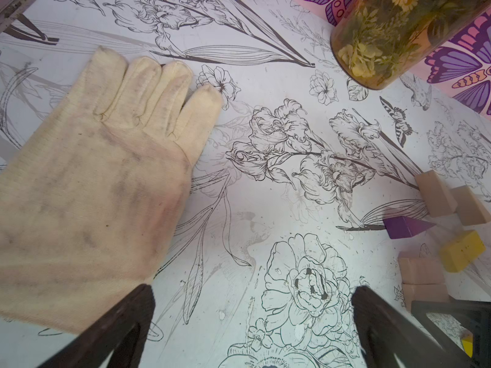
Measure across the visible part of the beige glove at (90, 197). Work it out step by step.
Real span: about 14.5 cm
Opposite edges: (24, 145), (164, 257)
Apparent span = sqrt((164 - 24)^2 + (257 - 145)^2) = 179 px
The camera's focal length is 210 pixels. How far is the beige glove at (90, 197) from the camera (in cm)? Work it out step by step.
Distance = focal length * real span / apparent span = 210 * 14.5 / 179 = 17.0 cm
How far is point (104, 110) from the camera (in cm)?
20.1
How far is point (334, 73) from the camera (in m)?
0.356
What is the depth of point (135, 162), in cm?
19.1
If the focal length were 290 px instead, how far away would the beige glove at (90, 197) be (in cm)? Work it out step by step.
Distance = focal length * real span / apparent span = 290 * 14.5 / 179 = 23.5 cm
